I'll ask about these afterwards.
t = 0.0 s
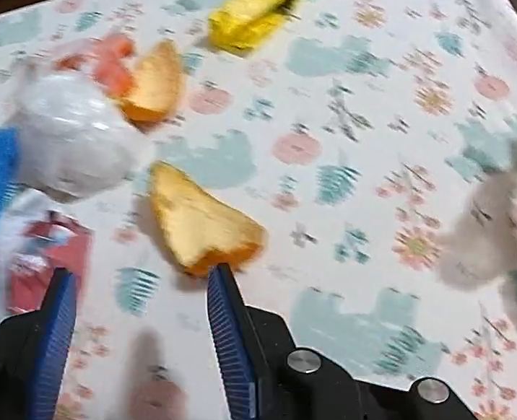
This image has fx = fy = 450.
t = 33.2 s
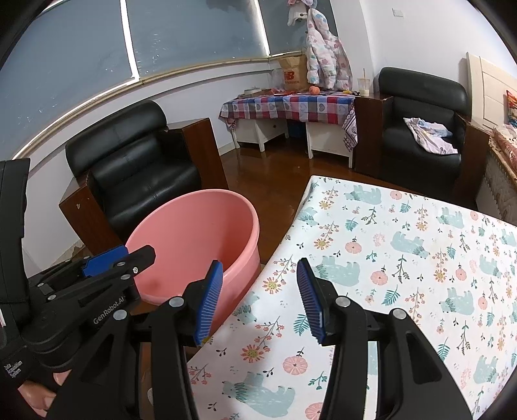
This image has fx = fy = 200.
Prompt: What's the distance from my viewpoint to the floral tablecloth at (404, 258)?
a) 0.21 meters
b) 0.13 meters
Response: a

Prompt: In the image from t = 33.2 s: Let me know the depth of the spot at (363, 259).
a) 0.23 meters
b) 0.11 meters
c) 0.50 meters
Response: a

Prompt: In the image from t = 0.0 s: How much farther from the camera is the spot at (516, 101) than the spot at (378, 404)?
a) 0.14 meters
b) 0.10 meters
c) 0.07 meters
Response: a

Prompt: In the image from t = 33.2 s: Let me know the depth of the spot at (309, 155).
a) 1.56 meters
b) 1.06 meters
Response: a

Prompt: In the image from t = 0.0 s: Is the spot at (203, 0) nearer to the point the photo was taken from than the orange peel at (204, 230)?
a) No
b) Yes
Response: a

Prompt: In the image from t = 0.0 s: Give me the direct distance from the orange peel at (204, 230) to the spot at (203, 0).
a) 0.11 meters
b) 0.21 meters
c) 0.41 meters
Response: b

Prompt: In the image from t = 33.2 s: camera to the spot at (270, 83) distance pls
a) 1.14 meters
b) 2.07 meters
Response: b

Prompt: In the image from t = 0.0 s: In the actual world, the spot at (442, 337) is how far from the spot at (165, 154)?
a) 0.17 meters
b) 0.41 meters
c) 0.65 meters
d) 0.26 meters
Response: a

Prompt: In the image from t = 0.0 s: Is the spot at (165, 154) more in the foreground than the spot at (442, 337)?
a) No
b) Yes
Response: a

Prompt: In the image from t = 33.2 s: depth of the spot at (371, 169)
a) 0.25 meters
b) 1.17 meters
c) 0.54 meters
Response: b

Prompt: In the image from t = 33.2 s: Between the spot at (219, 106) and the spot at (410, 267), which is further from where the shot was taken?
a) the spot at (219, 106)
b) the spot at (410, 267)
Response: a

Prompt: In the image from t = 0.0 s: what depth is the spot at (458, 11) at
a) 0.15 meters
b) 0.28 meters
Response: b

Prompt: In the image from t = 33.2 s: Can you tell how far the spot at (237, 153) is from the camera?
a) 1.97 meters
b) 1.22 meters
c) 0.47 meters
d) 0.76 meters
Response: a

